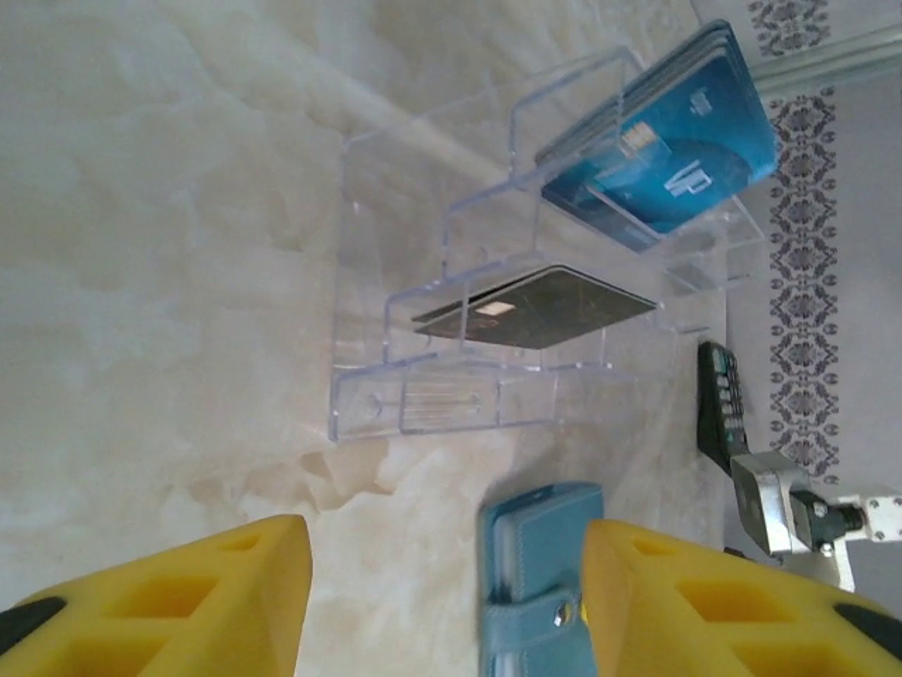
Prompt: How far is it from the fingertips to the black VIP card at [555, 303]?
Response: 102 millimeters

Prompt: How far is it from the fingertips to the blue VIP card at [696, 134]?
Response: 131 millimeters

